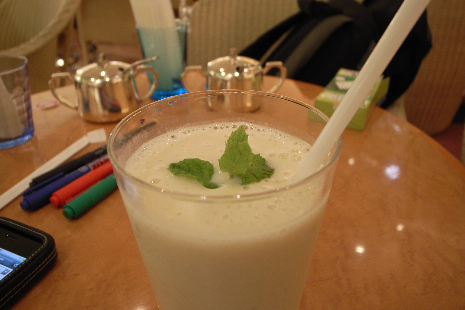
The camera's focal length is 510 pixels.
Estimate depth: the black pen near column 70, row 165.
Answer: I'd say 0.476 m.
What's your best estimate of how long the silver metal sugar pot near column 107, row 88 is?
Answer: About 0.115 m.
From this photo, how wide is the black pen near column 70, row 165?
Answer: Best guess: 0.009 m.
